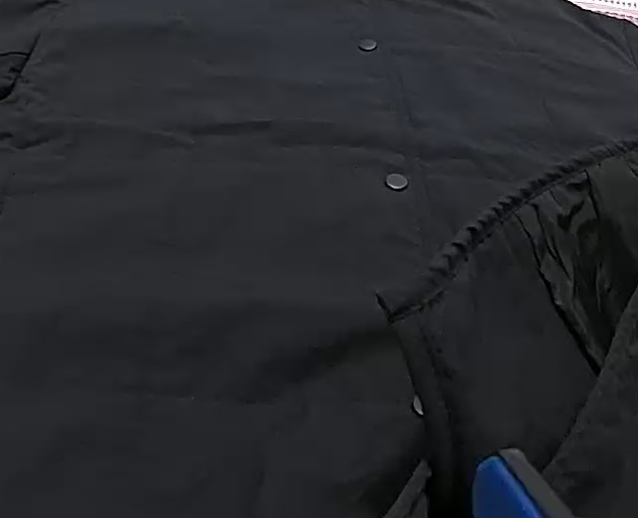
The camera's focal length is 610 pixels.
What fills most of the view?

Dark fabric, laid out and lightly wrinkled, fills most of the view.

what is distance between the surface at (268, 281) and the large black coat at (160, 277)
Answer in a sentence.

Going straight from the surface at (268, 281) to the large black coat at (160, 277) covers 5.4 cm.

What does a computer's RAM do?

It temporarily holds the data and programs the computer is using.

Which is closer: the surface at (427, 420), the large black coat at (160, 277)? Answer in a sentence.

Of the surface at (427, 420) and the large black coat at (160, 277), the one in front from the camera's view is the surface at (427, 420).

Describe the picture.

A close view of a black garment with round snap buttons and a folded-back part with a gathered edge, with a blue and dark gripper tip at the bottom.

distance from camera to the surface at (620, 260)? Tell me briefly.

The surface at (620, 260) sits 28.8 cm from the camera.

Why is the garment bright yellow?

It isn't yellow; it's black.

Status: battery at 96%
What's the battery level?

The battery is at 96%.

